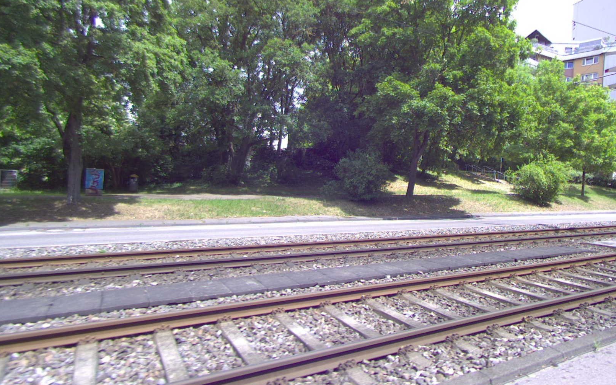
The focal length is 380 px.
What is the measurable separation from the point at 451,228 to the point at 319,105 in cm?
1485

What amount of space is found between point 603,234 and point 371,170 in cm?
1041

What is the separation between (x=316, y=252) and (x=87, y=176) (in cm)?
1666

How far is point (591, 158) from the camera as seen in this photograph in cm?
3191

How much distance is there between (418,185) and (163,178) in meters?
20.2

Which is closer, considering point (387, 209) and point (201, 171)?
point (387, 209)

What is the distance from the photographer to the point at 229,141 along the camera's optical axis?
26969 mm

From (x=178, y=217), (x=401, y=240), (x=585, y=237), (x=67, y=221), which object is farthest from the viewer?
(x=178, y=217)

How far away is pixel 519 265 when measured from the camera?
6.97 metres

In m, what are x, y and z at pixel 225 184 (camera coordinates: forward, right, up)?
(26.01, -5.60, 0.54)

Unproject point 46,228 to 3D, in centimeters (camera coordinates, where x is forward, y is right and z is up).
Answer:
(1119, -748, -98)

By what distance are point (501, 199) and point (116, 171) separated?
26499 millimetres

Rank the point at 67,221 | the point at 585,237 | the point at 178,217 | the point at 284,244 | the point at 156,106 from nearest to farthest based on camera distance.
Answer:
the point at 284,244
the point at 585,237
the point at 67,221
the point at 178,217
the point at 156,106

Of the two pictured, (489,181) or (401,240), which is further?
(489,181)

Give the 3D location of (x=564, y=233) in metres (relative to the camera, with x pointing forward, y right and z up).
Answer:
(11.68, 8.20, -1.26)

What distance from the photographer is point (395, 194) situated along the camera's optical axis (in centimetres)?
2319

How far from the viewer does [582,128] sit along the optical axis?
33.5 metres

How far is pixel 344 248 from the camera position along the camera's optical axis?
25.8 feet

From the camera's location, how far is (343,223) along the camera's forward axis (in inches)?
549

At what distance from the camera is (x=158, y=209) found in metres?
15.5

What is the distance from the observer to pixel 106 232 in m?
10.2

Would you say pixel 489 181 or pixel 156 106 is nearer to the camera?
pixel 156 106

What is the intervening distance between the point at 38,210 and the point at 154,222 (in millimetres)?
4133
